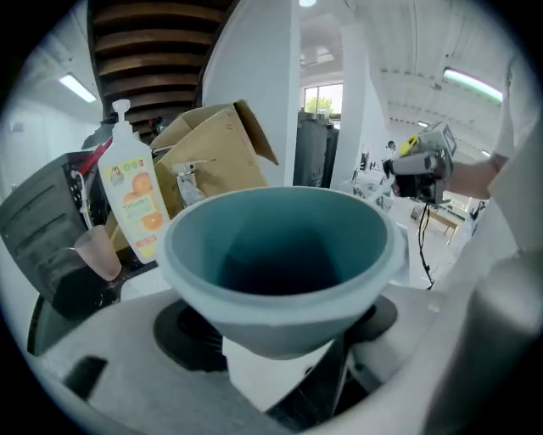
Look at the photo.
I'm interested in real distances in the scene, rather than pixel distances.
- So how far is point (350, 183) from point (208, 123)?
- 42.7 inches.
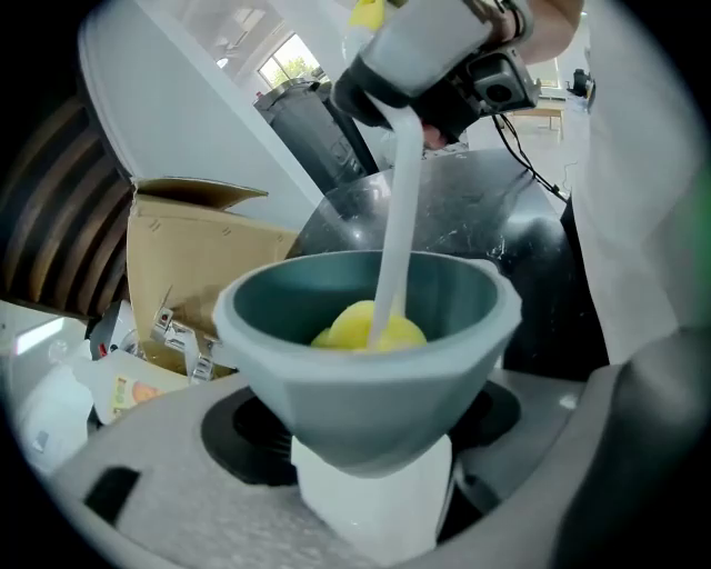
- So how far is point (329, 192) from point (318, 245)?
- 9.6 inches.
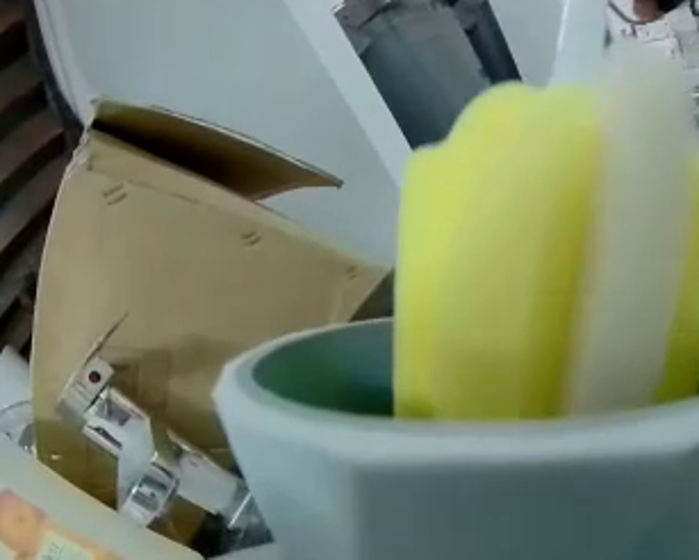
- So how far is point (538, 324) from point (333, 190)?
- 35.3 inches.
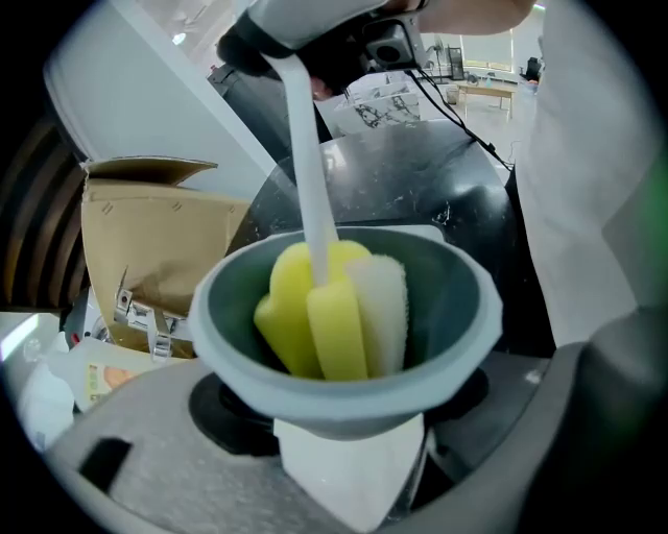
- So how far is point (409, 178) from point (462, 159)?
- 3.8 inches.
